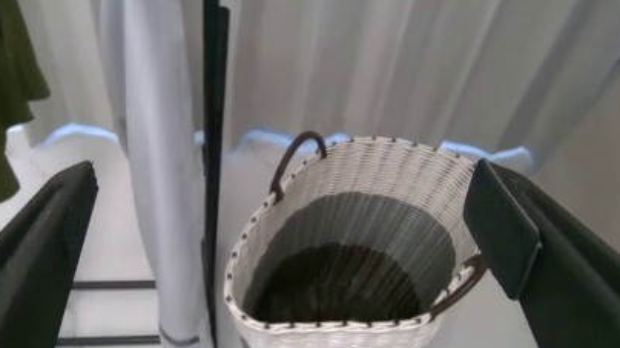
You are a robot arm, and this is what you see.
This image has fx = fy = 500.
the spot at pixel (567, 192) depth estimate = 1.45 m
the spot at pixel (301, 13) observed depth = 1.32 m
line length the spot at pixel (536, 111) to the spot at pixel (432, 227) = 0.81 m
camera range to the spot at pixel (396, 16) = 1.35 m
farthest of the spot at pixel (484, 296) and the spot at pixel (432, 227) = The spot at pixel (484, 296)
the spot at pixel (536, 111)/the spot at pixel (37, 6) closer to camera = The spot at pixel (37, 6)
